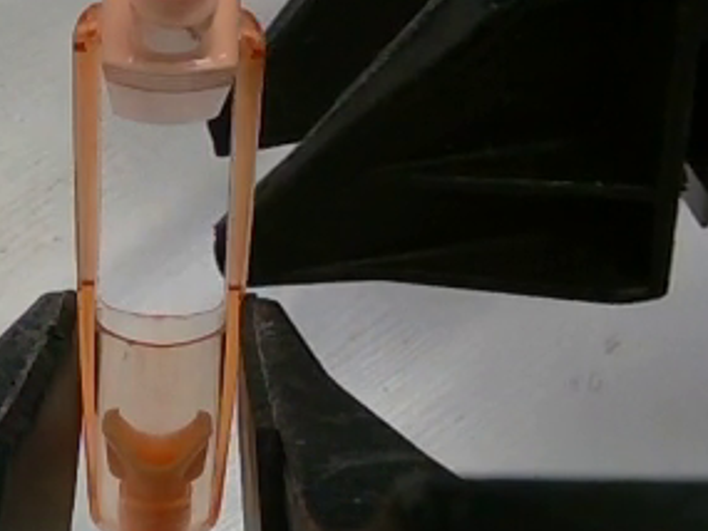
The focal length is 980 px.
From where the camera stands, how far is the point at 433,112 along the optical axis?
16.6cm

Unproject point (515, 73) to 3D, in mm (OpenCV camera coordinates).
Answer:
(25, -31, 162)

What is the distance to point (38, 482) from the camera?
99 mm

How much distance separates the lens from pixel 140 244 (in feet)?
0.452

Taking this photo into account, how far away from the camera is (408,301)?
1.152ft

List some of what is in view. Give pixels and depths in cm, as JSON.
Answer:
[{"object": "pastel orange marker", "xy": [160, 227], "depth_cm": 13.8}]

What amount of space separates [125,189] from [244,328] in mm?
27

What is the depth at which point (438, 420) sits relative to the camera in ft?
1.150

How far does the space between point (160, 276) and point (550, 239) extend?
0.077m

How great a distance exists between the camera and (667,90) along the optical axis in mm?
152

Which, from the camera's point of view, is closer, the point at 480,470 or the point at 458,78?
the point at 458,78

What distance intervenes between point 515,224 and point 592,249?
0.54 inches

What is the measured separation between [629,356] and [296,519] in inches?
12.84

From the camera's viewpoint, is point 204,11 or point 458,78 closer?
point 204,11

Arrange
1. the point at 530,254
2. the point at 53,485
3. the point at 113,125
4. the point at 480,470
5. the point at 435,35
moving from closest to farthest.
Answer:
the point at 53,485, the point at 113,125, the point at 435,35, the point at 530,254, the point at 480,470

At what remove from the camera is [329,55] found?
210 millimetres

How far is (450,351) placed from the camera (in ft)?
1.163

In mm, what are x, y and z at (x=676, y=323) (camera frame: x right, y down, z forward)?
(118, 21, 386)
